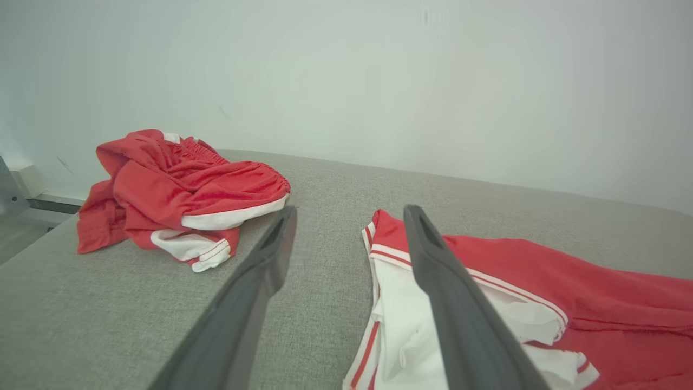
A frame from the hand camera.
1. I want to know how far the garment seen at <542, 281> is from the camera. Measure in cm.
about 23 centimeters
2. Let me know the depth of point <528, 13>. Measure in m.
about 0.48 meters
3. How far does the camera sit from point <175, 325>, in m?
about 0.19 meters
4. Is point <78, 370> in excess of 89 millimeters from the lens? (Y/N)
Y
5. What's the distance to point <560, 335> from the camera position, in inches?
about 8 inches
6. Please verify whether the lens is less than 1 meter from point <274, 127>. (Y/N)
Y
